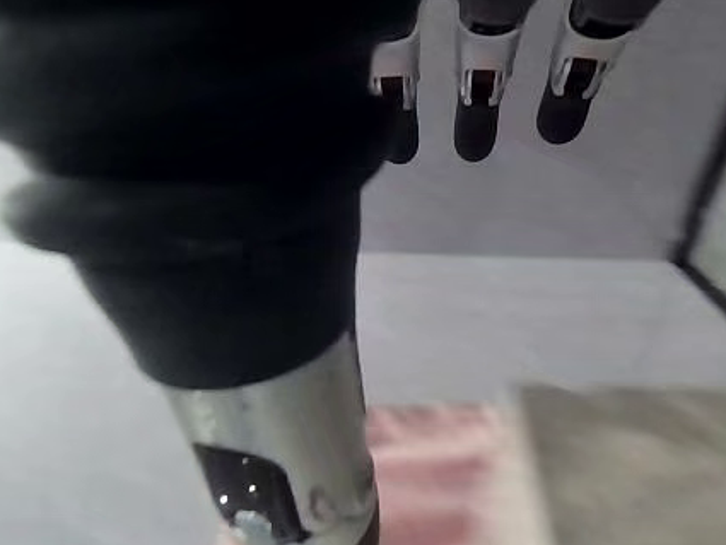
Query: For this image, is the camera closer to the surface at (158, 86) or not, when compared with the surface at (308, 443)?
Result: yep
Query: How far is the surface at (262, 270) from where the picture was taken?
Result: ~6.4 centimeters
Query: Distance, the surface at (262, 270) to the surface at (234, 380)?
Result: ~1.9 centimeters
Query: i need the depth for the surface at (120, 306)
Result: ~6.5 centimeters
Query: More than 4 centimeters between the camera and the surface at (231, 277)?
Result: yep
